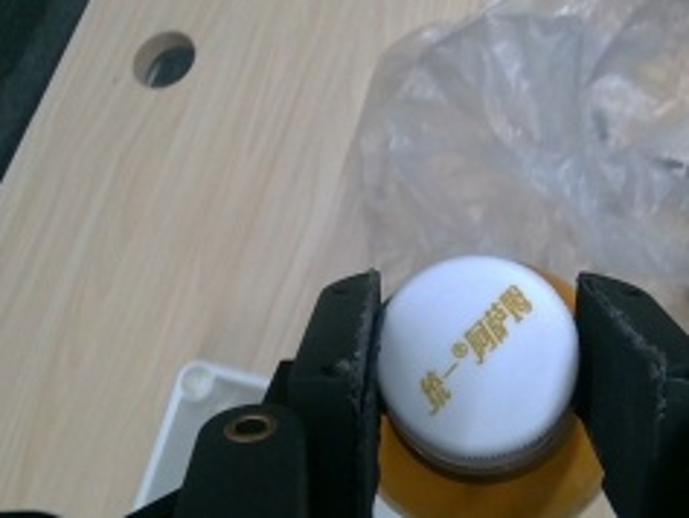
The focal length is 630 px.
Q1. Find the cap and give the pixel.
A1. x=478, y=356

Q2. camera to pixel x=42, y=344 distance pls
Give it in inches. Use a full sentence.
A2. The distance from the camera to pixel x=42, y=344 is 17.2 inches.

Q3. Quick one: depth of pixel x=335, y=103 in inches? Use a full sentence.
A3. Along the camera's viewing axis, pixel x=335, y=103 is 17.4 inches out.

